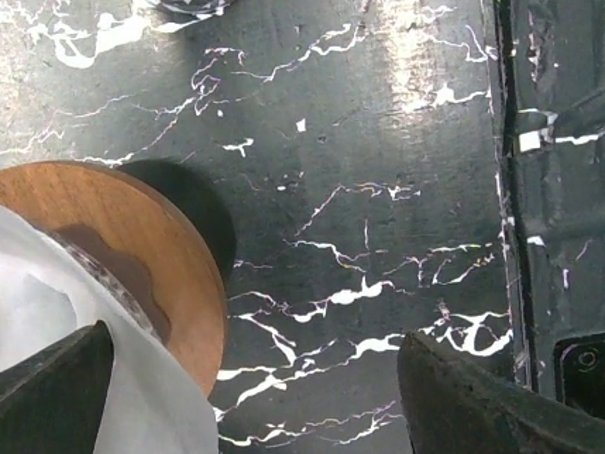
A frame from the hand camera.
Which of the spot at pixel x=511, y=255 and the spot at pixel x=426, y=396 is at the front, depth-wise?
the spot at pixel x=426, y=396
If you measured from the camera, would the spot at pixel x=299, y=444 or the spot at pixel x=88, y=394 be closer?
the spot at pixel x=88, y=394
Tell me if the spot at pixel x=349, y=150 is beyond 27 inches from the camera. True or false?
false
